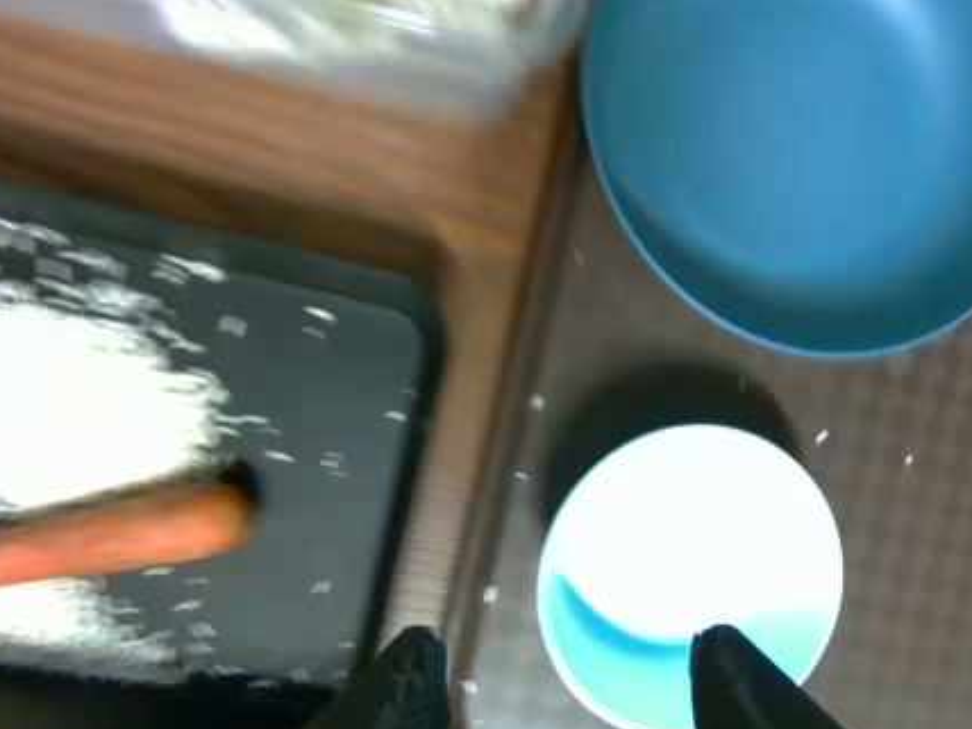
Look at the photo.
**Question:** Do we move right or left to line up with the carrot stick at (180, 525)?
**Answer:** Left

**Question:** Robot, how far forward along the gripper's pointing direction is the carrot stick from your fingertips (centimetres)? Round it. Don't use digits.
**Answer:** Fifteen centimetres

